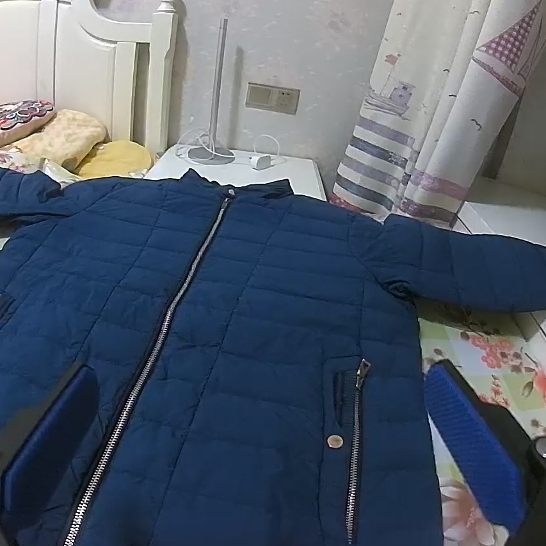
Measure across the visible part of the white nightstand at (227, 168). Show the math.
True size: about 52.4 cm
Edges: (158, 160), (321, 180)
Size in the image = sqrt((321 - 158)^2 + (180 - 160)^2) = 164 px
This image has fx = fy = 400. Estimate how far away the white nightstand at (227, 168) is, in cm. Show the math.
Depth = focal length * true size / size in the image = 400 * 52.4 / 164 = 127.8 cm
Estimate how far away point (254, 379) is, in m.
0.328
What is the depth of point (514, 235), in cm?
58.7
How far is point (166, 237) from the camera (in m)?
0.526
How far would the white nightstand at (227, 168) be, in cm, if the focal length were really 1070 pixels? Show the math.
Depth = focal length * true size / size in the image = 1070 * 52.4 / 164 = 341.9 cm
